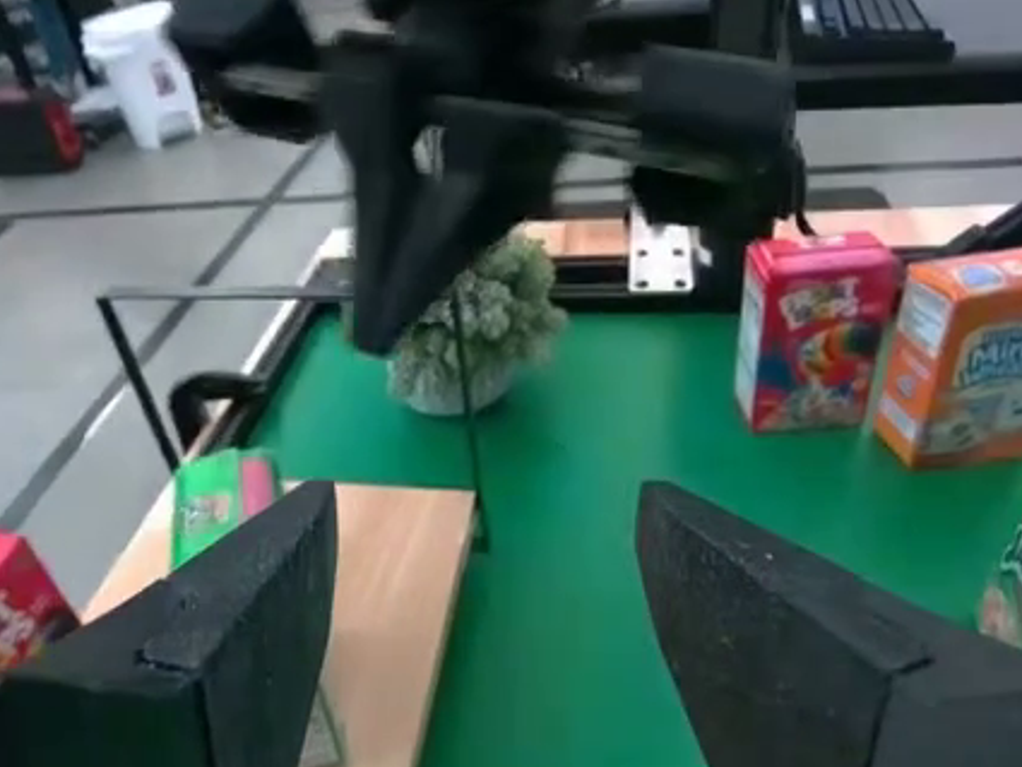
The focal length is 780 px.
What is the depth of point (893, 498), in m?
0.45
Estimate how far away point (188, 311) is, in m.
2.54
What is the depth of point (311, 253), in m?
2.77
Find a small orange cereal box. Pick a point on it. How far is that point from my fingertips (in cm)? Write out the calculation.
Where the fingertips would meet: at (490, 514), depth ≈ 11.0 cm
Small orange cereal box: at (991, 313), depth ≈ 40.5 cm
Ahead = object depth − fingertip depth = 40.5 − 11.0 = 29.5 cm
Right of the fingertips ≈ 29.2 cm
Down from the fingertips ≈ -5.3 cm
Straight-line distance = √(ahead² + right² + down²) = √(29.5² + 29.2² + (-5.3)²) = 41.8 cm
